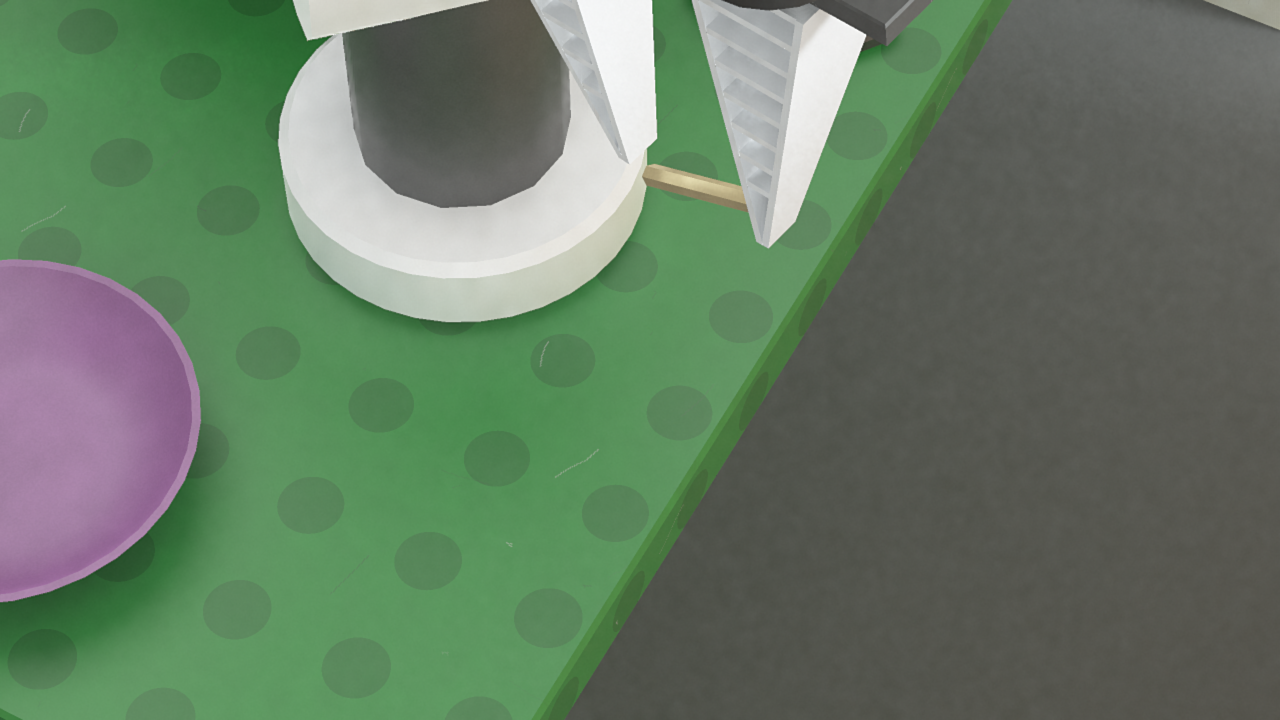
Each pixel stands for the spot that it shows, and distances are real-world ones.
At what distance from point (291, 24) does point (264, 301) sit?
13.3 cm

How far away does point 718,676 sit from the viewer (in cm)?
176.5

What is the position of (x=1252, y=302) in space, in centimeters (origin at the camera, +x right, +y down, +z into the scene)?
(37.4, -3.5, 191.0)

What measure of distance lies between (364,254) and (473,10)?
12.0 centimetres

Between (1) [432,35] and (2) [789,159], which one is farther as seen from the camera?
(1) [432,35]

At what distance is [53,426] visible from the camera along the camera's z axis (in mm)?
1111

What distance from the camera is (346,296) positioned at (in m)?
1.147

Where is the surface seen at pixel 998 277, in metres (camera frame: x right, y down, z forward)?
(0.220, -0.051, 1.921)

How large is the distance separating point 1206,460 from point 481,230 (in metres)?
0.830

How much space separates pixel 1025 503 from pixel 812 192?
69.0 cm

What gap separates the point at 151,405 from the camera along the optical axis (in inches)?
43.56

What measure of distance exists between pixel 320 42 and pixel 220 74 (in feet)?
0.134

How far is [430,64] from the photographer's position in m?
1.060

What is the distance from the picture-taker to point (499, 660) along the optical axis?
106.1 cm

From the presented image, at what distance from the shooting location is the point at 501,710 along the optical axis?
1051 millimetres

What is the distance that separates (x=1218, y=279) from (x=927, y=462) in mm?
228

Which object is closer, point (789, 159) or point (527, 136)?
point (789, 159)

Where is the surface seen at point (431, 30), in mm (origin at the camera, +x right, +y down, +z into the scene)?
(-70, -110, 1045)

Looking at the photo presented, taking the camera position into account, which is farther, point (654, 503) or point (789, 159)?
point (654, 503)

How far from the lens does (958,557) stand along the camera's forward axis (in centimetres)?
180.8

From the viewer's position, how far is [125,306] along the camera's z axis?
111.6 cm
